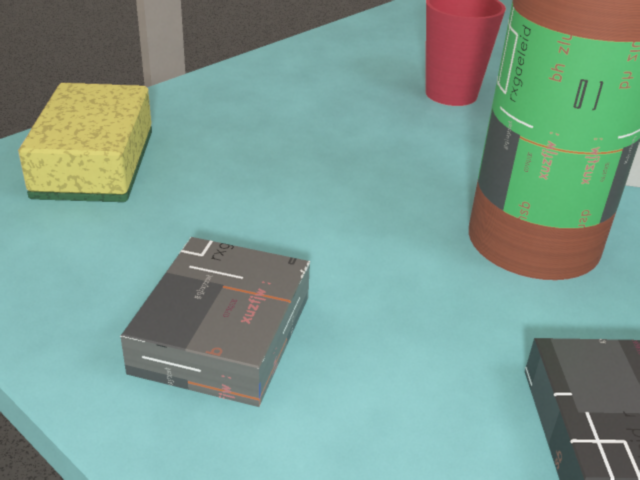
the cup located at (459, 47) to the sponge located at (87, 143) dist = 0.311 metres
Euclidean the box located at (218, 321)–pixel (415, 52) = 0.462 metres
the box located at (218, 321) z-depth = 0.390 metres
depth reading for the sponge located at (87, 143) = 0.509 metres
estimated 3D distance, pixel (97, 403) to pixel (638, 398) = 0.263 metres
distance camera to pixel (166, 342) = 0.376 metres
